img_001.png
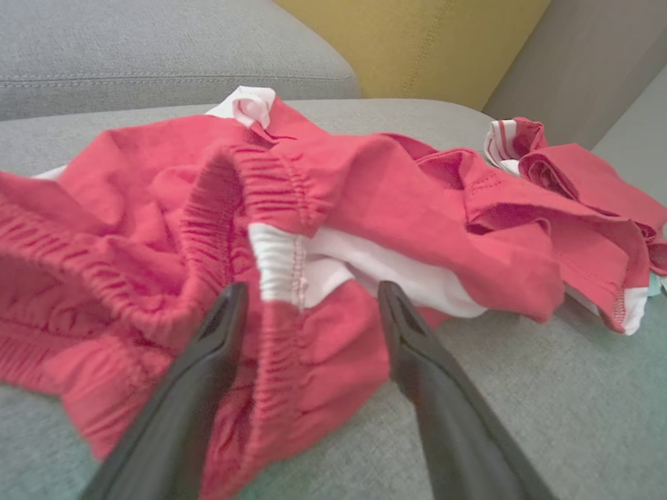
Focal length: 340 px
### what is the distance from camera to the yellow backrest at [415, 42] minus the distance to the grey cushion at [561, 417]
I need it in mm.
Around 399 mm, I think.

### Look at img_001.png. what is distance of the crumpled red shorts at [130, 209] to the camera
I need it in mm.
It's about 120 mm away.

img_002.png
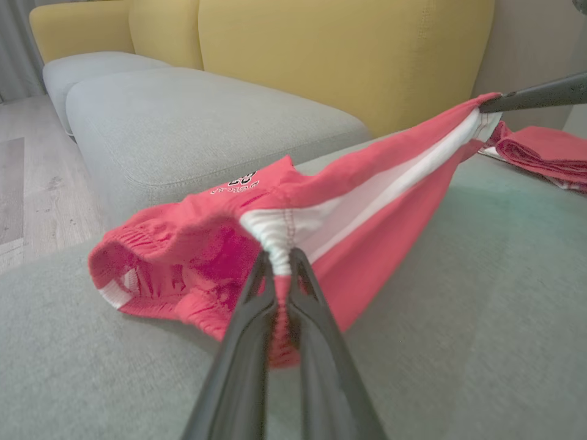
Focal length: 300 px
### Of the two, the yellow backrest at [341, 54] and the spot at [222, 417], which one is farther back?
It's the yellow backrest at [341, 54].

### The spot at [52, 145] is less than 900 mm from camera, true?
No

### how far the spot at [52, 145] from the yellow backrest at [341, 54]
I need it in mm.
It comes to 1586 mm.

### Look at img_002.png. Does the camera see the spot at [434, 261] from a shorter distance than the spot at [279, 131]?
Yes

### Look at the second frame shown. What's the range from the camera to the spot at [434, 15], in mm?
Roughly 616 mm from the viewpoint.

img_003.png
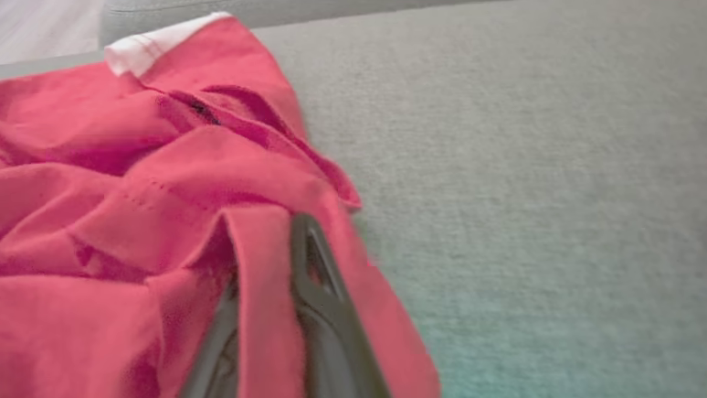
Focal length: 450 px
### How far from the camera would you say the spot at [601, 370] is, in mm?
Looks like 123 mm.

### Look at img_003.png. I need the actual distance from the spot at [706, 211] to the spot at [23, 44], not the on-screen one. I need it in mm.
That's roughly 1451 mm.

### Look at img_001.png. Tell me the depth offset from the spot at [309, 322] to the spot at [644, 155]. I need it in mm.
The spot at [644, 155] is 701 mm farther back.

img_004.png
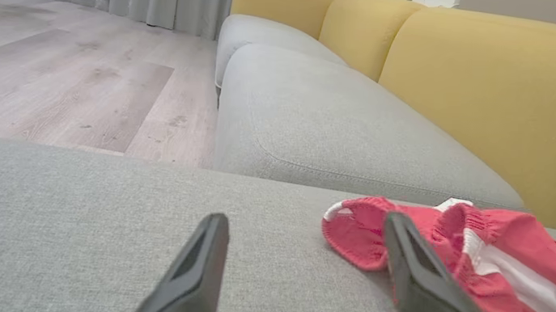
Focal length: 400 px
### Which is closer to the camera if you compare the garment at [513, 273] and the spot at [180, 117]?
It's the garment at [513, 273].

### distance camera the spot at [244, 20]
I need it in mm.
2282 mm, roughly.

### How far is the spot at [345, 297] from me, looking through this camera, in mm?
It's about 257 mm away.

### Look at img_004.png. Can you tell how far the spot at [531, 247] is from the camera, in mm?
261 mm from the camera.

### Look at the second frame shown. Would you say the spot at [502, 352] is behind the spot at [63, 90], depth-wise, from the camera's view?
No

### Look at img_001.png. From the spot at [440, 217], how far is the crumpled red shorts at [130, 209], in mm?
Best guess: 110 mm.

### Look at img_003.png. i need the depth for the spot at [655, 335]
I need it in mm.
It's 128 mm away.

